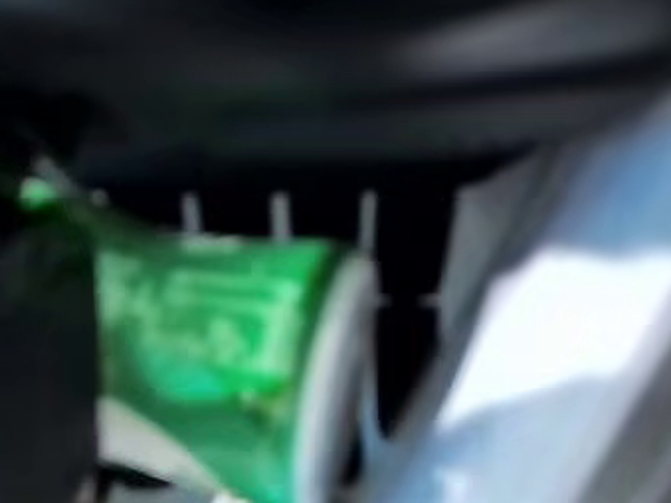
What distance is the point at (398, 121) from the camera at?
7 cm.
Looking at this photo, what's the depth of the point at (244, 359)?
(1) 5 cm
(2) 8 cm
(3) 13 cm
(4) 21 cm
2
depth of the point at (483, 197)
(1) 5 cm
(2) 23 cm
(3) 8 cm
(4) 14 cm
4
Estimate the camera's range to the point at (383, 32).
(1) 3 cm
(2) 6 cm
2
distance camera the point at (90, 383)
(1) 30 cm
(2) 15 cm
(3) 7 cm
3
Is the point at (299, 339) out past 4 cm from the camera?
(1) Yes
(2) No
1
camera to the point at (381, 286) distance pls
(1) 10 cm
(2) 19 cm
1
